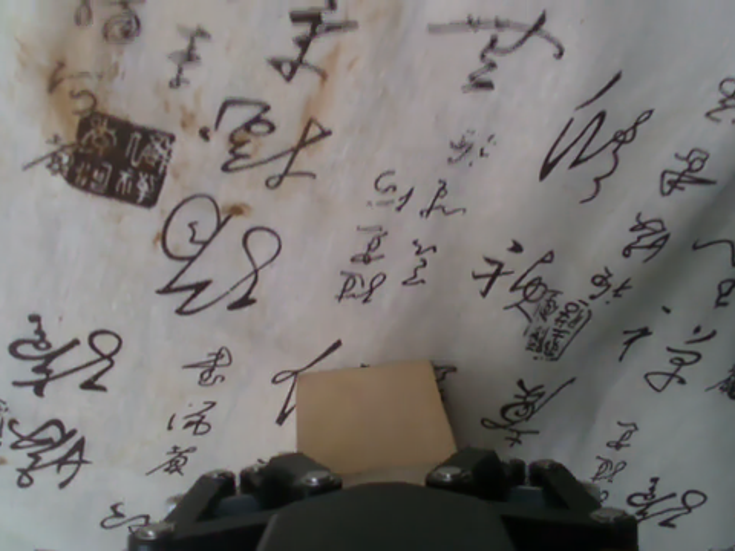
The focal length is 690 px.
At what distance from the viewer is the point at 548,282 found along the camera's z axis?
272 mm

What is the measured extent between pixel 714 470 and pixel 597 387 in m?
0.090

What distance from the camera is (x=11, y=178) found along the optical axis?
23.8 centimetres

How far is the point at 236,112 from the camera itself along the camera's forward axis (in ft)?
0.768

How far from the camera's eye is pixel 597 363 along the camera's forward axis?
0.301m

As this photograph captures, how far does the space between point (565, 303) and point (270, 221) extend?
123 millimetres

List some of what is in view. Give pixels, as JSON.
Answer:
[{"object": "block", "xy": [372, 412]}]

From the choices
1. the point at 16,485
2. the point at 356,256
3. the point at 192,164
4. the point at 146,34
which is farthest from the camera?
the point at 16,485

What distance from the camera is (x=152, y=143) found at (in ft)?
0.777

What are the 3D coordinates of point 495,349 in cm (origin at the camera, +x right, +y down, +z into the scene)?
(5.3, 3.1, 28.5)

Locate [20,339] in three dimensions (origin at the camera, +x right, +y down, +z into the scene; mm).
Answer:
(-131, 24, 269)

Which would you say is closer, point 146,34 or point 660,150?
point 146,34

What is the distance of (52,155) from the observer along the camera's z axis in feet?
0.771

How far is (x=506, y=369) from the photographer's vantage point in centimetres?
29.0

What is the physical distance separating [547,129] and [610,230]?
1.98 inches

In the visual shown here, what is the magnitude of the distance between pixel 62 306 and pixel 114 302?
1.9cm

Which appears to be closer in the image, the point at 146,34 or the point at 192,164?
the point at 146,34

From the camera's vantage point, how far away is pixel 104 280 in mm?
260
